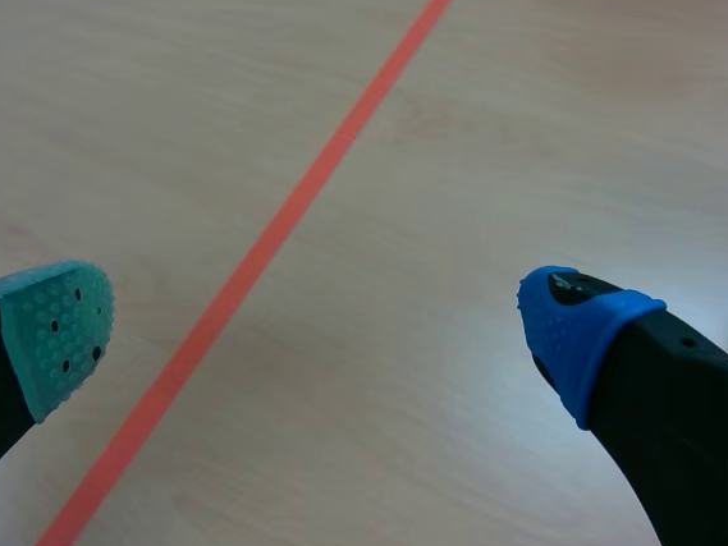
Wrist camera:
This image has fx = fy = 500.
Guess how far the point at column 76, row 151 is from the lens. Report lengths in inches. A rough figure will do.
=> The camera is 18 in from the point at column 76, row 151.
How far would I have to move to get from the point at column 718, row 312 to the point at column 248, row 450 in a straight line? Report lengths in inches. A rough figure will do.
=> ~12 in
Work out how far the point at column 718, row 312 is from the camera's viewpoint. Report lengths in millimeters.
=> It's about 310 mm away.
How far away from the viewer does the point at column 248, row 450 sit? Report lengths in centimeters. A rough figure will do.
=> Maybe 30 cm.
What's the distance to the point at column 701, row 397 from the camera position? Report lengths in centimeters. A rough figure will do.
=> It's about 7 cm away.
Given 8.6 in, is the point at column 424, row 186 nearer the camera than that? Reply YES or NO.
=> NO
